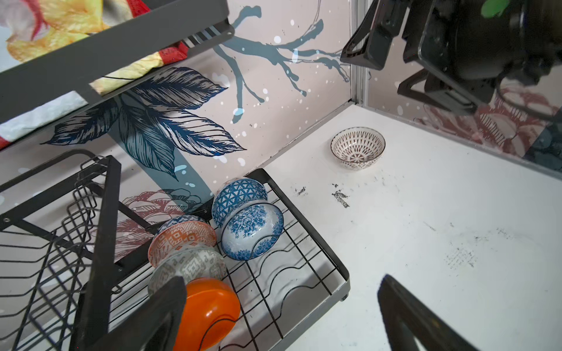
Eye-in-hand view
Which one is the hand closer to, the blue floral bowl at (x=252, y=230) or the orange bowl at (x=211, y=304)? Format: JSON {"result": "orange bowl"}
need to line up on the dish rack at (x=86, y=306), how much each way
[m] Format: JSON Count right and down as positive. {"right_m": -0.134, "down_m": 0.053}
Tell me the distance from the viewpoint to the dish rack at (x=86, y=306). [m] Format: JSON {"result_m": 0.138}
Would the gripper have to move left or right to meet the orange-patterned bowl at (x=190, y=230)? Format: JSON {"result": "left"}
